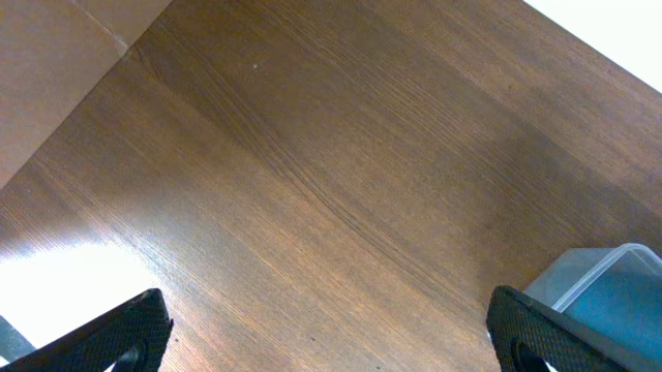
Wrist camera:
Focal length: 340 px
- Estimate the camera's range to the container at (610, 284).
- 42.7 cm
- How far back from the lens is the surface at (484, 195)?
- 45.1 cm
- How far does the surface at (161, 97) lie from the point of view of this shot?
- 48.0 cm
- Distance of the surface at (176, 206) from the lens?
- 46.0 cm
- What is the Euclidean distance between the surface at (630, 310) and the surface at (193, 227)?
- 58.1 cm
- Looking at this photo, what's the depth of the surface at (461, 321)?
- 43.2 cm
